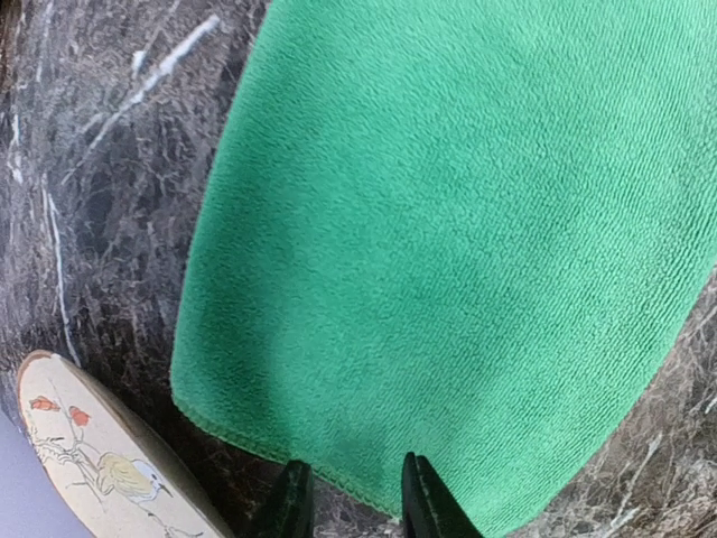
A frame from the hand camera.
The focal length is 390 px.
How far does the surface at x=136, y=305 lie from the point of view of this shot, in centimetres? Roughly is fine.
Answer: 15 cm.
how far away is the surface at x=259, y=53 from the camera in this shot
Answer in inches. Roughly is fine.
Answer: 4 in.
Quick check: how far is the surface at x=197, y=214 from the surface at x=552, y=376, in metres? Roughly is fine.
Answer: 0.12 m.
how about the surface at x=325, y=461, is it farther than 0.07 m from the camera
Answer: Yep.
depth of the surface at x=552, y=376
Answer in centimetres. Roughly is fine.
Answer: 9 cm.
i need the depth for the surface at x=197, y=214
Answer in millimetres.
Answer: 128 mm.
